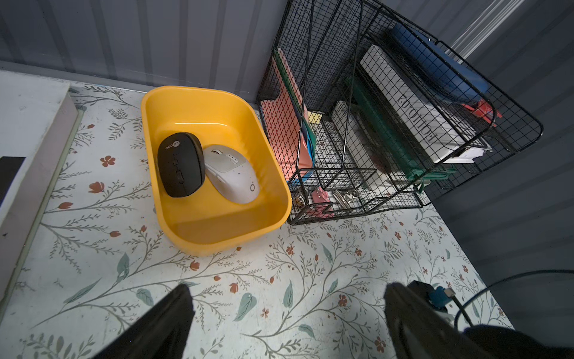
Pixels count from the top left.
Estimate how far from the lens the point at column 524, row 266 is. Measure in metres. It's roughly 0.451 m from the lens.
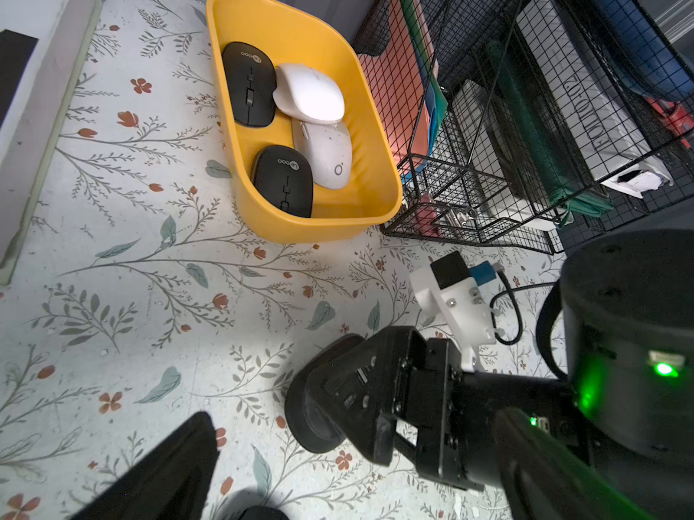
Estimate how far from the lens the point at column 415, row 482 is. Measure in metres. It's roughly 0.263 m from the lens.
